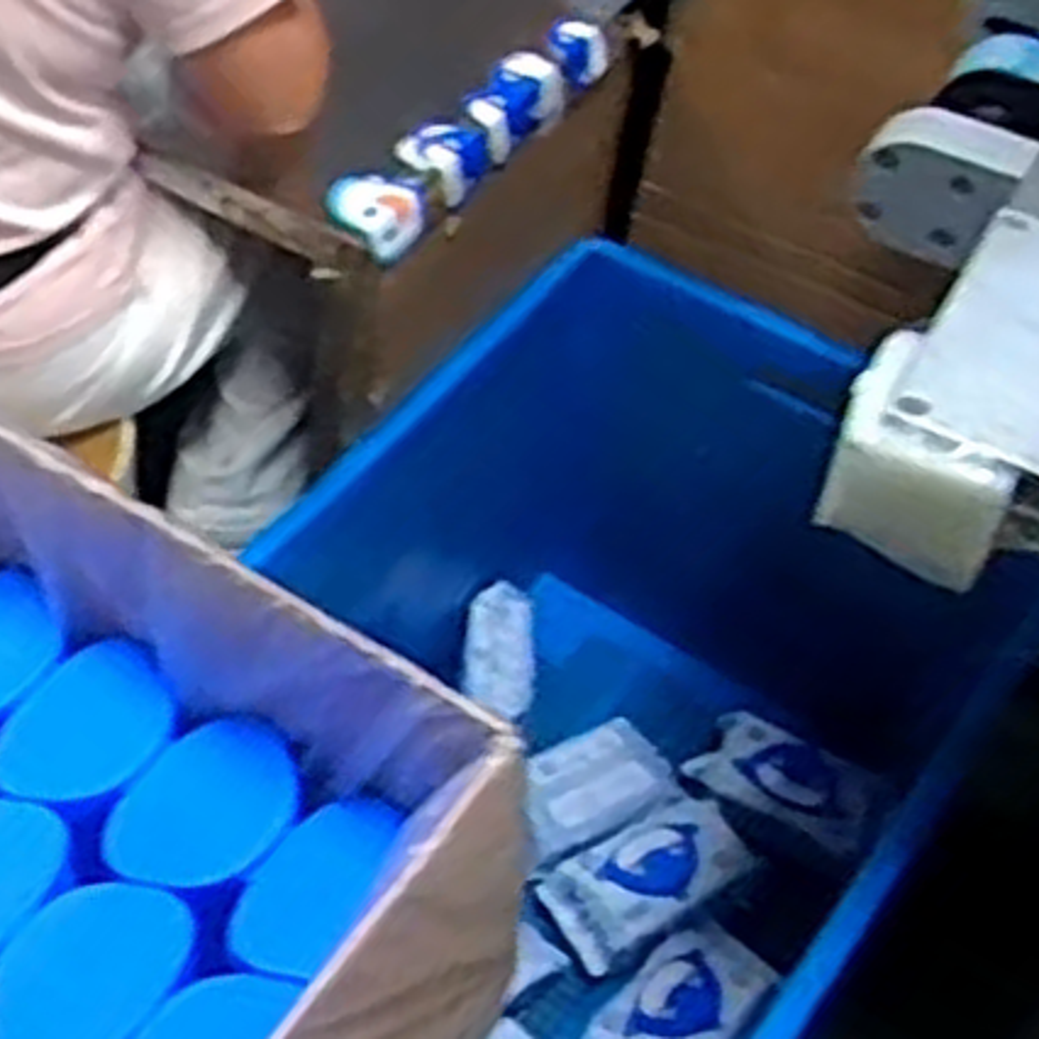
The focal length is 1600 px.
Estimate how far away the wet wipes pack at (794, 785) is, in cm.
163.5
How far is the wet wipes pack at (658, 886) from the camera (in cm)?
159.0
